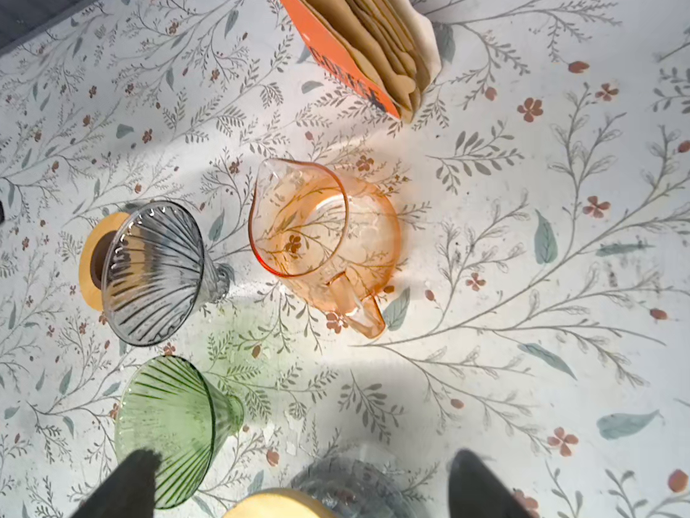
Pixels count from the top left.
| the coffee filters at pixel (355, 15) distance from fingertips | 29 centimeters |
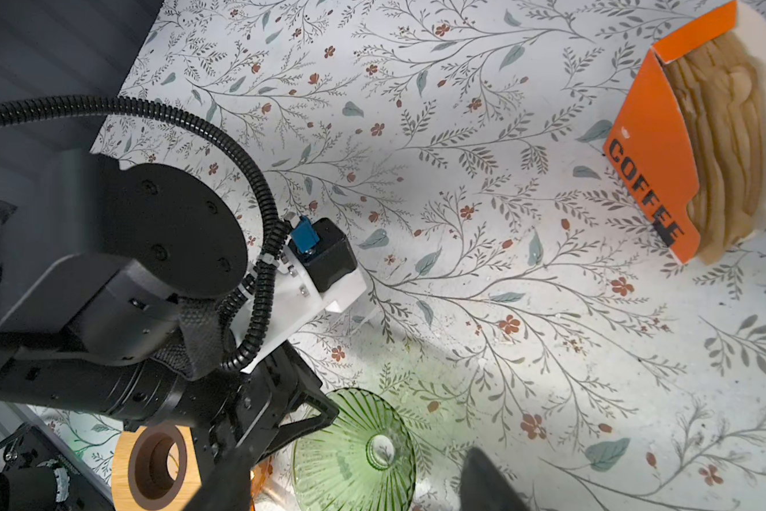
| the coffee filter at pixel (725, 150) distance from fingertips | 30 centimeters |
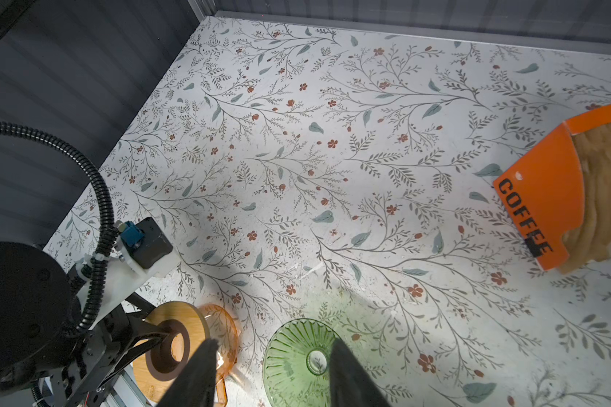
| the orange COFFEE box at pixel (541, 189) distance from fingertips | 33 centimeters |
